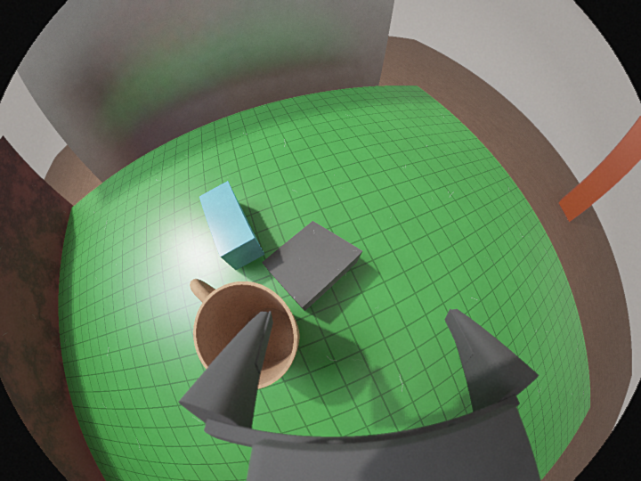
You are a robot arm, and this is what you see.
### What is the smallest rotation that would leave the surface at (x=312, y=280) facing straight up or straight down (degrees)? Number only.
26

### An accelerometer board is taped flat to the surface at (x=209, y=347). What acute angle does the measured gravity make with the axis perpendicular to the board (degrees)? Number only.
87

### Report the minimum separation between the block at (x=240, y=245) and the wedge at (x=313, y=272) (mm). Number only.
5

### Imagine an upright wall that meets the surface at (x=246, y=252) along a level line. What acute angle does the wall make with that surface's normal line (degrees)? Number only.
90

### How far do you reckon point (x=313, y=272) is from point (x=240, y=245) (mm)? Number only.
73

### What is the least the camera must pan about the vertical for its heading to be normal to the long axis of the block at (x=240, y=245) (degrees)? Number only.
59

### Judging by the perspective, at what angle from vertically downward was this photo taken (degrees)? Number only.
24

